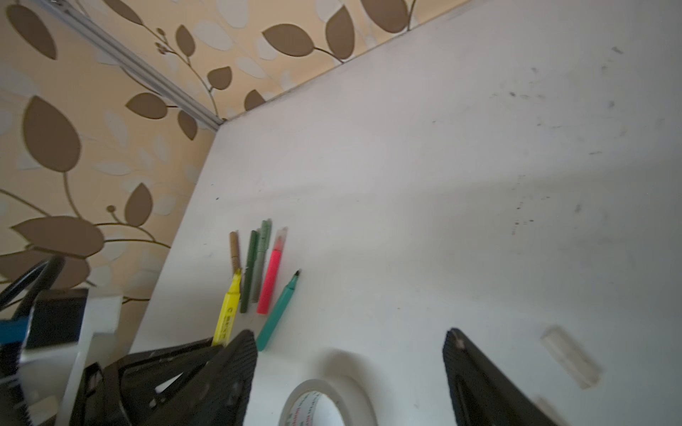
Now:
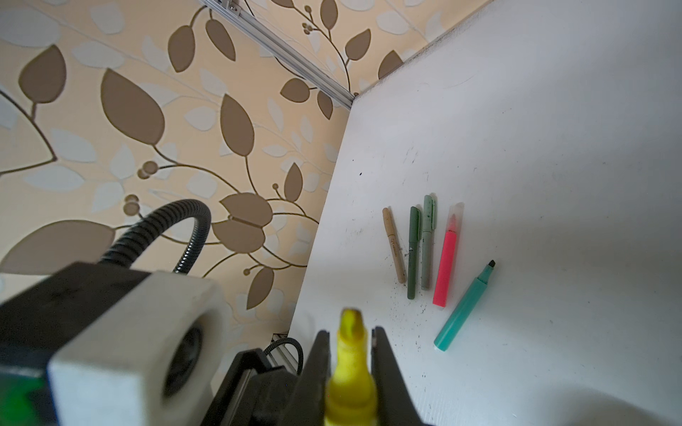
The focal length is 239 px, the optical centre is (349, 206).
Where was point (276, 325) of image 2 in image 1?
hidden
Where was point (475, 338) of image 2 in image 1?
[282, 334]
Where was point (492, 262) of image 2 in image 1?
[298, 272]
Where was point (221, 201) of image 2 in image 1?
[14, 227]
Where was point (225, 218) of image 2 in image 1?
[20, 249]
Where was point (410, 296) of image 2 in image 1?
[243, 310]
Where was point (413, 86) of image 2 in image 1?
[268, 125]
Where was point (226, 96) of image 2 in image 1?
[36, 98]
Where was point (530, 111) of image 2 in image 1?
[331, 161]
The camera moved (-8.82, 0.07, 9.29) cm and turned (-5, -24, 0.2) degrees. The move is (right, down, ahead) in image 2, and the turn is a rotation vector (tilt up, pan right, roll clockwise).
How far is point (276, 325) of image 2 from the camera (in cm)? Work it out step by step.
Match in image 1: hidden, so can't triangulate
Depth by eye ≈ 67.5 cm
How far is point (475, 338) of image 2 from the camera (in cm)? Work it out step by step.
Match in image 1: (282, 334)
Lens distortion: small, but non-square pixels can throw off triangulation
Depth by eye ≈ 27.2 cm
